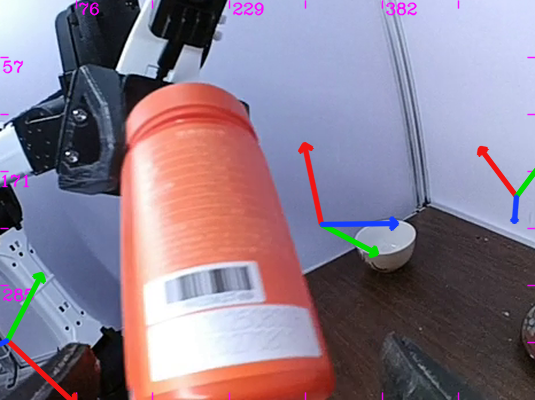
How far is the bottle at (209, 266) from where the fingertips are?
About 0.030 m straight-line.

